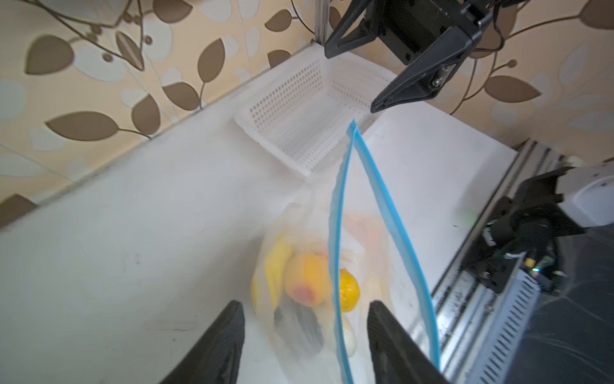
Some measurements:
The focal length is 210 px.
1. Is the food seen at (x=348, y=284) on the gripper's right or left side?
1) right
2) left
1) right
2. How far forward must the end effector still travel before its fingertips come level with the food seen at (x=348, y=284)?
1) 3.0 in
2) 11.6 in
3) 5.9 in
3) 5.9 in
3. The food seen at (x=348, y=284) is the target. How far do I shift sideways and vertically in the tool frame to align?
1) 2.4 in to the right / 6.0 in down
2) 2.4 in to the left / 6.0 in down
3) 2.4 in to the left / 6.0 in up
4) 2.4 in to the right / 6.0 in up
1) 2.4 in to the right / 6.0 in down
